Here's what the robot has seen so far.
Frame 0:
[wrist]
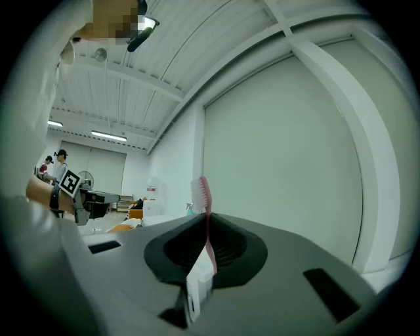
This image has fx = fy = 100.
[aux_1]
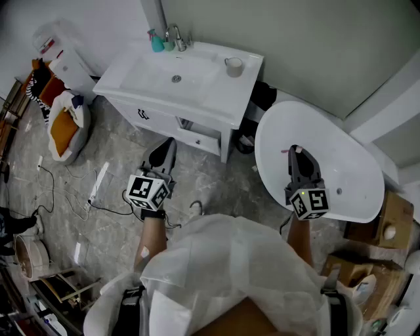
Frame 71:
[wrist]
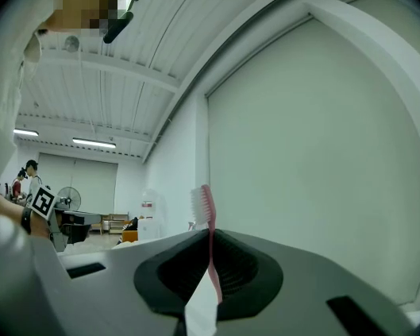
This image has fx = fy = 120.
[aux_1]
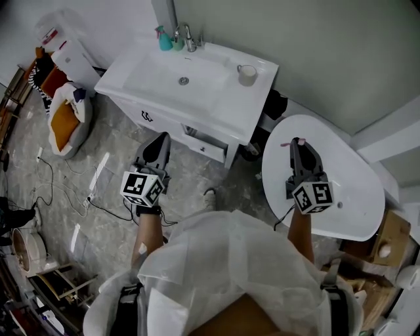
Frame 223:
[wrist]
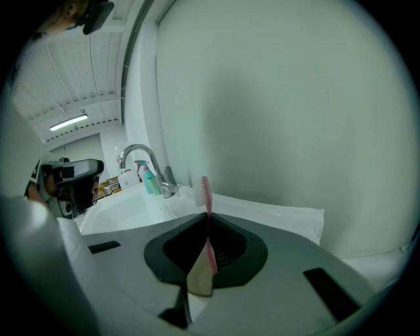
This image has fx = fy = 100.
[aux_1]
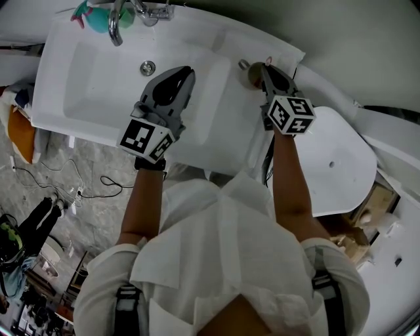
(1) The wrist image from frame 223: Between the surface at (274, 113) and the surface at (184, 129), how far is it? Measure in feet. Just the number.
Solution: 1.4
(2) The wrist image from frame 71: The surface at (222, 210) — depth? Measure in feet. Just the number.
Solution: 3.4
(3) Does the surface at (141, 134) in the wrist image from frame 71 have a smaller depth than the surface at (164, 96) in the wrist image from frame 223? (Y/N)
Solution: N
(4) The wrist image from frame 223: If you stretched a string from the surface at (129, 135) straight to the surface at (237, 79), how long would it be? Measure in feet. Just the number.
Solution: 8.1
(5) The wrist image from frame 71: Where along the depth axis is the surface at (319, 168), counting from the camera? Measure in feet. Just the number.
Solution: 1.7
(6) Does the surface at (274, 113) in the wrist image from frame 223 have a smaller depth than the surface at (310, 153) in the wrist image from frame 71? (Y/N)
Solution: Y
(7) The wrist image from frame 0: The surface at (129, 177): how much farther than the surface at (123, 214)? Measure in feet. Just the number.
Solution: 2.1
